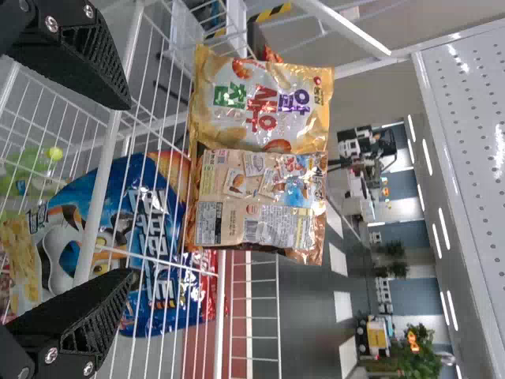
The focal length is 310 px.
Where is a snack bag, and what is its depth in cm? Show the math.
Pixel: (262, 201)
Edges: (199, 196), (325, 209)
Size in the image = sqrt((325 - 199)^2 + (209 - 196)^2) = 127 px
True size ≈ 18.7 cm
Distance from the camera = focal length * true size / size in the image = 310 * 18.7 / 127 = 45.6 cm
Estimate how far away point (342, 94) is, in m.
2.052
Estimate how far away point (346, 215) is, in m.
7.020
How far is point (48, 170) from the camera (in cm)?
69.4
